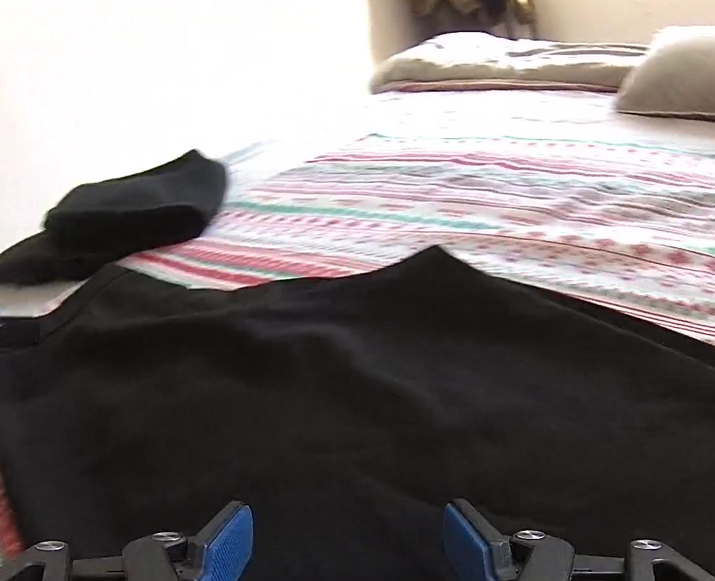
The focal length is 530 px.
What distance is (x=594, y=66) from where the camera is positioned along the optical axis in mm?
994

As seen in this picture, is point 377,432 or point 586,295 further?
point 586,295

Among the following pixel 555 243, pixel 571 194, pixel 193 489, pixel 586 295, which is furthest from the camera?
pixel 571 194

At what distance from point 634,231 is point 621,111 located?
51.8 centimetres

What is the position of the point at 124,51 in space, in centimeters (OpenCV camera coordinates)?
(-68.4, -74.8, 139.2)

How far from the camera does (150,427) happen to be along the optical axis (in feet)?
0.909

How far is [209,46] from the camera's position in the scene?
161.1 cm

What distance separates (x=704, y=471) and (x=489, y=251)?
0.820 ft

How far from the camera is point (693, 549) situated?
0.485ft

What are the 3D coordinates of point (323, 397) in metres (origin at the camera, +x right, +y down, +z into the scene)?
(-0.018, 0.055, 0.270)

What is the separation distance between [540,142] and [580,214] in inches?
11.02

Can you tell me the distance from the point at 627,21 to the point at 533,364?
239.5cm

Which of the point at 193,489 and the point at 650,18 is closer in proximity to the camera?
the point at 193,489

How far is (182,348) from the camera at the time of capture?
1.103 feet

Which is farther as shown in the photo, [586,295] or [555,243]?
[555,243]

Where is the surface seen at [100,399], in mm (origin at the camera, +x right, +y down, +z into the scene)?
(-166, 65, 310)

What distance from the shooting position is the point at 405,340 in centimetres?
29.9

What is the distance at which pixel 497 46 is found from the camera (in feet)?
4.821

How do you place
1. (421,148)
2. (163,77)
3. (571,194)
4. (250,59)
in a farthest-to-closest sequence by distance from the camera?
(250,59)
(163,77)
(421,148)
(571,194)

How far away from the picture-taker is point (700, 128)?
2.133ft

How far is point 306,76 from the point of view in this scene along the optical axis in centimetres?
194.4

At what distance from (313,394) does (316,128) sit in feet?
2.863

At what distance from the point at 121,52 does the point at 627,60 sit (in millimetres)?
1344
